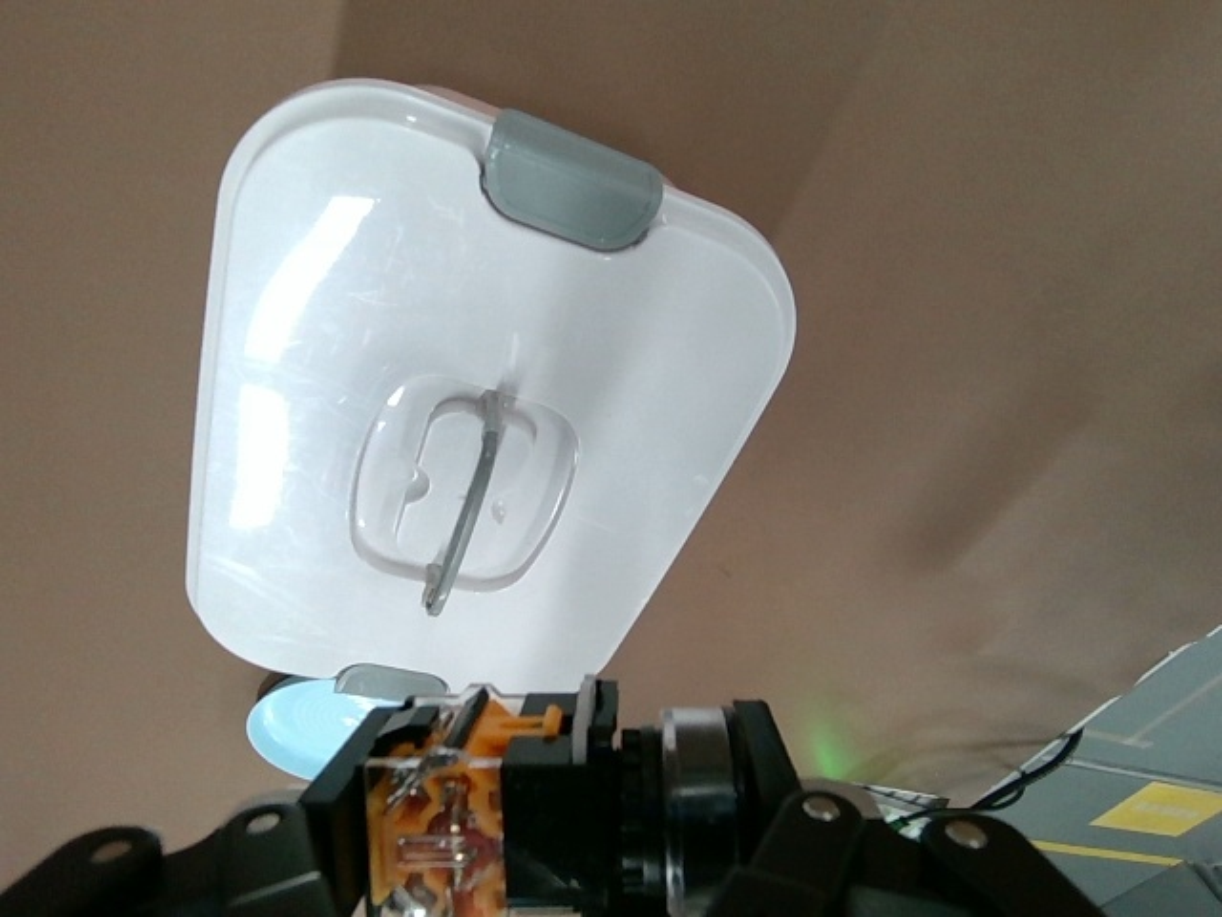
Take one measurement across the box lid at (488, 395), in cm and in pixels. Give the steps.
Real size ≈ 23.6 cm
Edge pixels: (204, 363), (752, 425)
Apparent size = √((752 - 204)² + (425 - 363)²) = 551 px
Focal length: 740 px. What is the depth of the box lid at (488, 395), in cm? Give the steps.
Depth = focal length × real size / apparent size = 740 × 23.6 / 551 = 31.7 cm
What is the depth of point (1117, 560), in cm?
66.3
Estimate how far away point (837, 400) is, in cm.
52.9
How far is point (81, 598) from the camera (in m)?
0.58
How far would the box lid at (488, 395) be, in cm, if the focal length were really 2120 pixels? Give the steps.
Depth = focal length × real size / apparent size = 2120 × 23.6 / 551 = 90.8 cm
